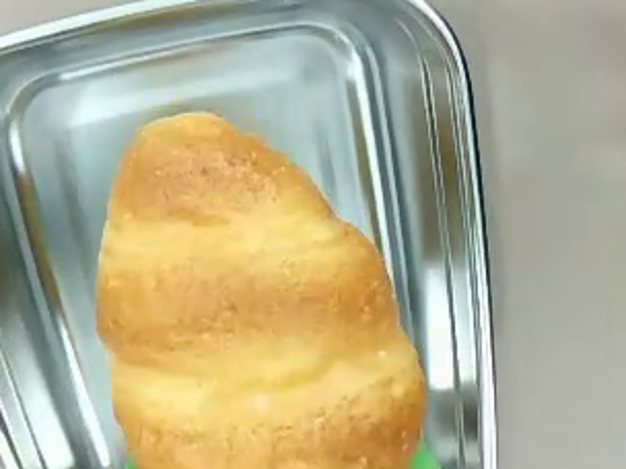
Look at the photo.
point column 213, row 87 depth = 206 mm
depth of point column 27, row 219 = 206 mm
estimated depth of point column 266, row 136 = 213 mm
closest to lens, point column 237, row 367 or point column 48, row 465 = point column 237, row 367
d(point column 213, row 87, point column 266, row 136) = 21 mm
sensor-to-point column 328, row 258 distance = 102 mm
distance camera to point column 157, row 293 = 99 mm
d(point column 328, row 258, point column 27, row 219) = 134 mm
